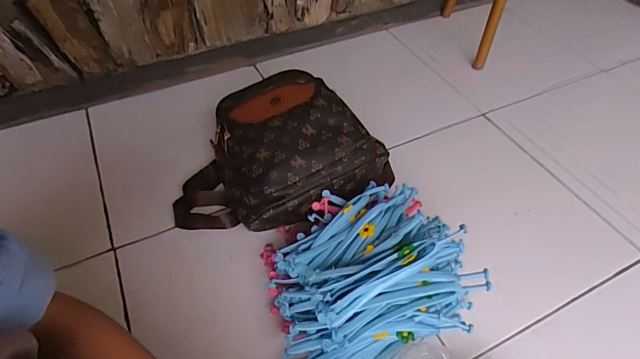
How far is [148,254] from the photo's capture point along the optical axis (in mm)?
663

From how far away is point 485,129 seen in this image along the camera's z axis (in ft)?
2.672

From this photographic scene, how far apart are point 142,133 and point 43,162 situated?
0.200 m

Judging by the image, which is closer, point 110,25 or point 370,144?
point 370,144

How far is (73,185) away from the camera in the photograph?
825 mm

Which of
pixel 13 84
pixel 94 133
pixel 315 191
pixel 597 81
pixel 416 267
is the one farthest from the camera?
pixel 597 81

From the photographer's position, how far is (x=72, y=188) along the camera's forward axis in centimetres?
82.6

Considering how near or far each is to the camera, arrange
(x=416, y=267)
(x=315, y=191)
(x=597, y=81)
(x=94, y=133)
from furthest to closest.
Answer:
1. (x=597, y=81)
2. (x=94, y=133)
3. (x=315, y=191)
4. (x=416, y=267)

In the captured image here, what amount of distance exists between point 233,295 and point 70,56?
571 millimetres

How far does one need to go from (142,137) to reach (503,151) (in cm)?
76.1

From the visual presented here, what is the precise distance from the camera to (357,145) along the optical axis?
62.8cm

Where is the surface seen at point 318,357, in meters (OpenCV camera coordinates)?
(-0.002, 0.223, 0.506)

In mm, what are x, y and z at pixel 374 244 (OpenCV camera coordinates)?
(74, 88, 548)

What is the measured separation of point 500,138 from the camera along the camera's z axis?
2.595ft

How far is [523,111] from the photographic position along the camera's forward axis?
0.896m

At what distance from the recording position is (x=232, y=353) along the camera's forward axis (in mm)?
616

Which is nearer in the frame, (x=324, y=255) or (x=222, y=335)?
(x=324, y=255)

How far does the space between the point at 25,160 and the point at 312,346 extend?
2.302 feet

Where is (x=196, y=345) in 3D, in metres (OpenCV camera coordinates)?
(-0.195, 0.260, 0.630)

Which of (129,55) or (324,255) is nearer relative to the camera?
(324,255)

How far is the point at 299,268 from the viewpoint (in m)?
0.534

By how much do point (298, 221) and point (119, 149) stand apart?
0.484 m

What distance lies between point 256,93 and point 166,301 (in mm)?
385
